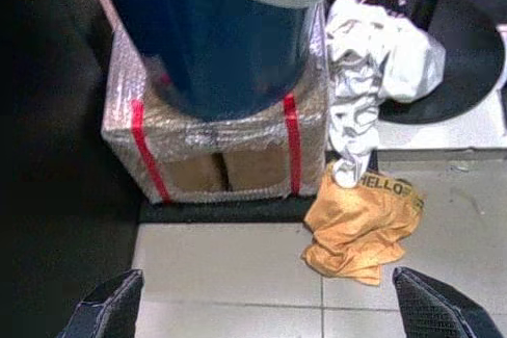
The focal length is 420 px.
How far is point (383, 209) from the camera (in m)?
0.726
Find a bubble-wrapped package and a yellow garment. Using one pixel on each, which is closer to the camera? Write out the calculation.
Bubble-wrapped package: pixel (183, 158), depth ≈ 64.5 cm
Yellow garment: pixel (358, 224), depth ≈ 72.6 cm
Comparison: 64.5 < 72.6
Closer: bubble-wrapped package
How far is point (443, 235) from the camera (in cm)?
74.7
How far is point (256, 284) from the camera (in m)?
0.767
